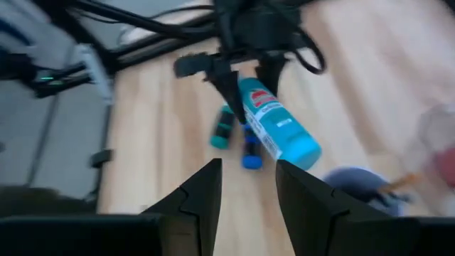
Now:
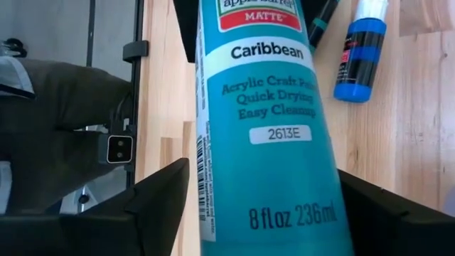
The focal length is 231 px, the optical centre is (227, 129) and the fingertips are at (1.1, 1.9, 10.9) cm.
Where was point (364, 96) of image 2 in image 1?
[258, 162]
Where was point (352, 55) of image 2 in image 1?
[247, 141]
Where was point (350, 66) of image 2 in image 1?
[247, 147]
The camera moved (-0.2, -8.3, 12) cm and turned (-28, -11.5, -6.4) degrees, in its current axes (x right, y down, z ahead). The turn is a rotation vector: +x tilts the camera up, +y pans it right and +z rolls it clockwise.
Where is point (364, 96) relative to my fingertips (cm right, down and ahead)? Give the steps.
Match in image 1: (258, 162)
Lens distortion: small
Corrected for the turn = (258, 162) rotated by (28, 11.5, 6.4) degrees = (313, 51)
Disparity in x = 313 - 364 = -51 px
Pixels from centre = 313 - 227 = 86 px
Depth = (focal length × move right - pixels from centre × move ahead) / disparity = (231 × (-0.2) - 86 × 12) / (-51) = (-46.2 - 1032) / (-51) = -1078.2 / (-51) = 21.1 cm
Right of the camera = (x - centre x) × depth / focal length = (364 - 227) × 21.1 / 231 = 12.5 cm
Down from the camera = (y - centre y) × depth / focal length = (96 - 129) × 21.1 / 231 = -3.0 cm
Offset = (right, down, depth) - fingertips = (12.5, -3.0, 21.1) - (1.1, 1.9, 10.9) = (11.4, -4.9, 10.2) cm
Between the fingers? no
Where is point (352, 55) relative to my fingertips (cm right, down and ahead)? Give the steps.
Match in image 1: (247, 141)
Lens distortion: small
Corrected for the turn = (247, 141) rotated by (28, 11.5, 6.4) degrees = (306, 25)
Disparity in x = 306 - 352 = -46 px
Pixels from centre = 306 - 227 = 79 px
Depth = (focal length × move right - pixels from centre × move ahead) / disparity = (231 × (-0.2) - 79 × 12) / (-46) = (-46.2 - 948) / (-46) = -994.2 / (-46) = 21.6 cm
Right of the camera ≈ 11.9 cm
Down from the camera ≈ -6.9 cm
Offset = (right, down, depth) - fingertips = (11.9, -6.9, 21.6) - (1.1, 1.9, 10.9) = (10.8, -8.8, 10.7) cm
Between the fingers? no
